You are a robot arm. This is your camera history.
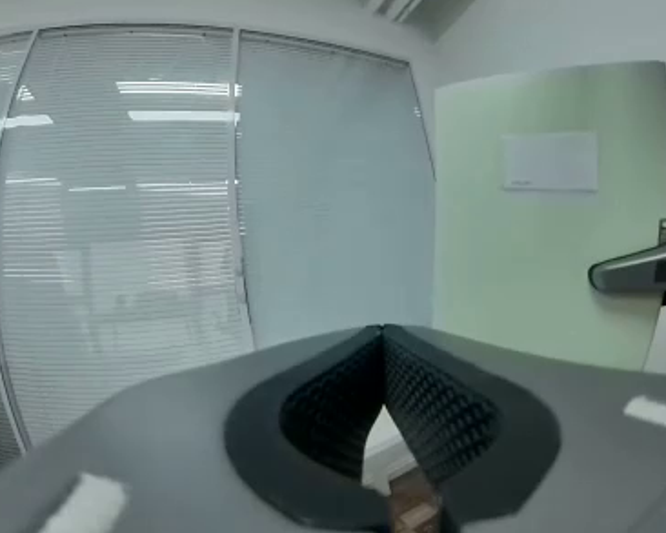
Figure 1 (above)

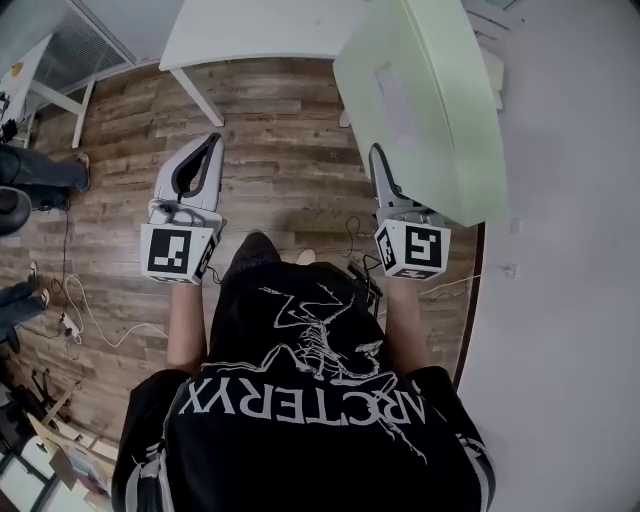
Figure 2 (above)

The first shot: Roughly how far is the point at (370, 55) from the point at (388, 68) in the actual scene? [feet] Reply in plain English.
The distance of the point at (370, 55) from the point at (388, 68) is about 0.5 feet.
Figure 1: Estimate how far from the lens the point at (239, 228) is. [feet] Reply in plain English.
The z-distance from the camera to the point at (239, 228) is 3.7 feet.
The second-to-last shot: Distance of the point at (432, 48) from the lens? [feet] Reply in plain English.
The depth of the point at (432, 48) is 5.3 feet.
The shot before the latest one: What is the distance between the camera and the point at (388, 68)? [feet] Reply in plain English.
In camera coordinates, the point at (388, 68) has a depth of 4.7 feet.
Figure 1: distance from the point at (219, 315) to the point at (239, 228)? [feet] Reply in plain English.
The estimated distance from the point at (239, 228) to the point at (219, 315) is 1.1 feet.
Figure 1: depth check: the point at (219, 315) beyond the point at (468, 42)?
no
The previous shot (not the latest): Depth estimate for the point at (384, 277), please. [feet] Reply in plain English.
The point at (384, 277) lies at roughly 4.4 feet from the camera.
